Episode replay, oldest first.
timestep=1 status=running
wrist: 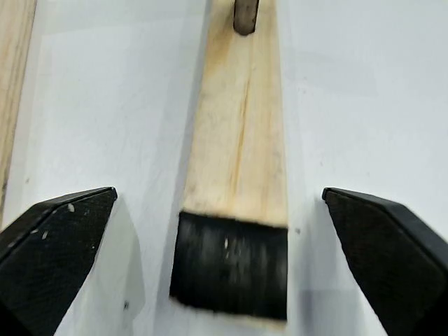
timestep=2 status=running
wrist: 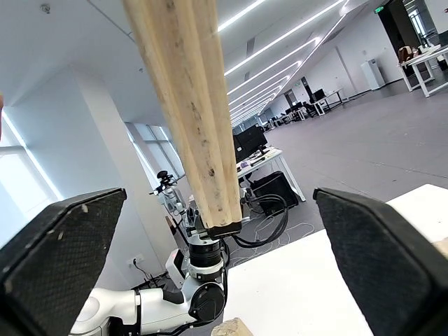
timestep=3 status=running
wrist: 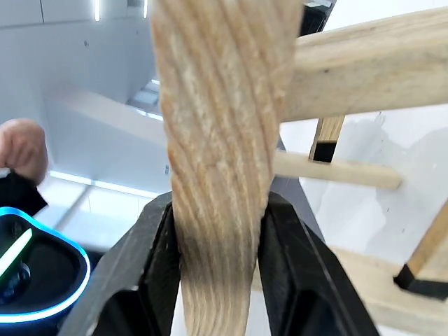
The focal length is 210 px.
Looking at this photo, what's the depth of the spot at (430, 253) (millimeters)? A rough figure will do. 96 millimetres.
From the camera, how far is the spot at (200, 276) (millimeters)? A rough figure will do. 77 millimetres.
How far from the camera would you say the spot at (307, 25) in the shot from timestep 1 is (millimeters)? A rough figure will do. 142 millimetres.
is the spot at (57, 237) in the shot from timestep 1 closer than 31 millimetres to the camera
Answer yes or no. No.
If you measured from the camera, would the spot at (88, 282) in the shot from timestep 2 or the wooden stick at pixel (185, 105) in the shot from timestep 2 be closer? The spot at (88, 282) in the shot from timestep 2.
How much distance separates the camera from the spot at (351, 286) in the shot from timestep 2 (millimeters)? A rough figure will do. 72 millimetres.
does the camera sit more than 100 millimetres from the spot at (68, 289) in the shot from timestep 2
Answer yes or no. No.
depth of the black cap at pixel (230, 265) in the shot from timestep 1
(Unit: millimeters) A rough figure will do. 78 millimetres.
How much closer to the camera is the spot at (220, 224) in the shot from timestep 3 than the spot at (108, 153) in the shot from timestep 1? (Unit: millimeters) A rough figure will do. 43 millimetres.
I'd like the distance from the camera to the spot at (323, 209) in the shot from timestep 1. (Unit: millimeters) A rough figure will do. 103 millimetres.
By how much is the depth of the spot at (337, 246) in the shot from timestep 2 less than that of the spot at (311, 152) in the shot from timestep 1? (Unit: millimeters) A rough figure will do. 34 millimetres.
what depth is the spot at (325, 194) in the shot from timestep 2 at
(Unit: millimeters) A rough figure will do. 88 millimetres.
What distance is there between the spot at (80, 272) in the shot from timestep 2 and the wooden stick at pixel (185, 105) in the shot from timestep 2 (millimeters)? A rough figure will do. 96 millimetres.
